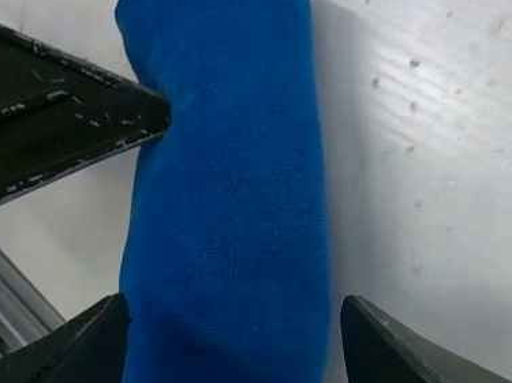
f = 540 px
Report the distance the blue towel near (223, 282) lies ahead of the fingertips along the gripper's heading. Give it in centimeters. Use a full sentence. The fingertips would come level with the blue towel after a forward move of 1.2 centimeters.
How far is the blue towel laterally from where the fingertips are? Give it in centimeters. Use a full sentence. Seen from the wrist camera, the blue towel is offset from the fingertips by 0.3 centimeters to the left.
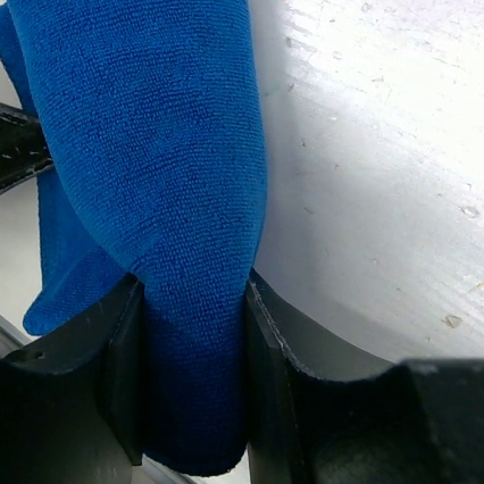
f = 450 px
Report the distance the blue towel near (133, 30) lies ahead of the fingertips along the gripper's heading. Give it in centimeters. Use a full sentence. The fingertips would come level with the blue towel near (133, 30) after a forward move of 3.2 centimeters.
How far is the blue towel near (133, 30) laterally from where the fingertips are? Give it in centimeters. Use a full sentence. Seen from the wrist camera, the blue towel near (133, 30) is offset from the fingertips by 1.6 centimeters to the left.
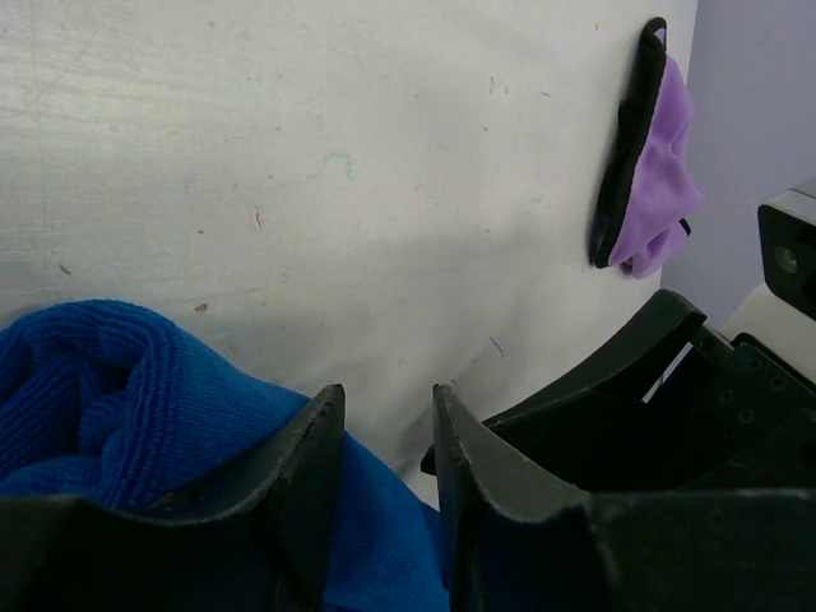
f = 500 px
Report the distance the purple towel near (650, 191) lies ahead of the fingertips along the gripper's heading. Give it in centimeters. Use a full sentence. The fingertips would come level with the purple towel near (650, 191) after a forward move of 23.0 centimeters.
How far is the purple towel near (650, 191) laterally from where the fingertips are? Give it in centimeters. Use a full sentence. Seen from the wrist camera, the purple towel near (650, 191) is offset from the fingertips by 18.5 centimeters to the right.
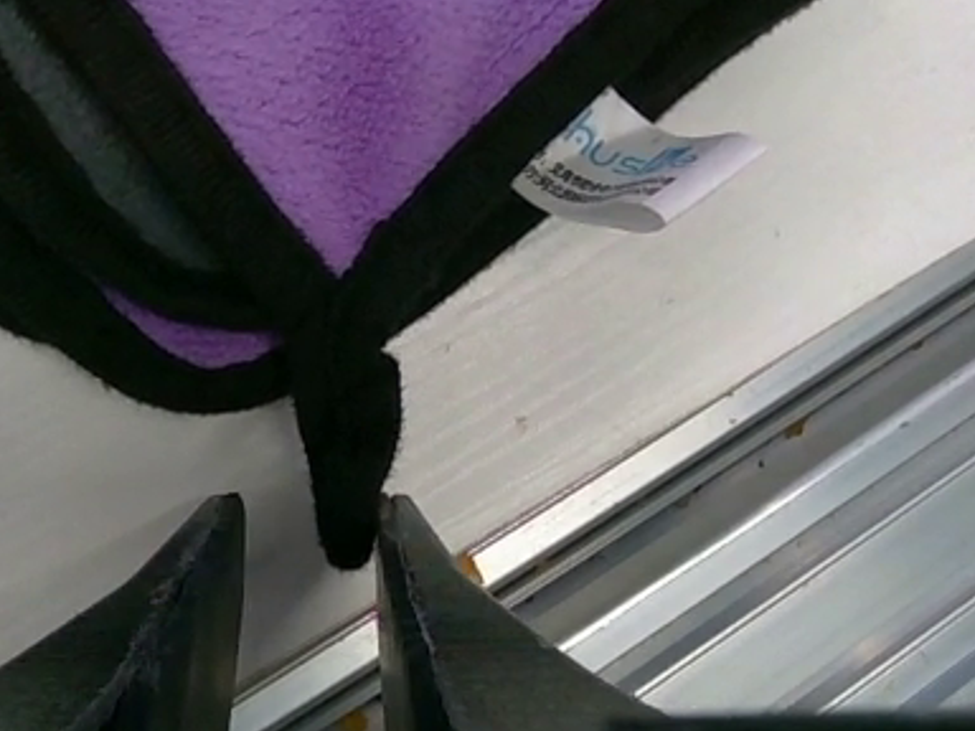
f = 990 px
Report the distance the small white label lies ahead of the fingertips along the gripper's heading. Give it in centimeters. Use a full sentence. The fingertips would come level with the small white label after a forward move of 2.7 centimeters.
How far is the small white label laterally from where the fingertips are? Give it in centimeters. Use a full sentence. Seen from the wrist camera, the small white label is offset from the fingertips by 4.3 centimeters to the right.
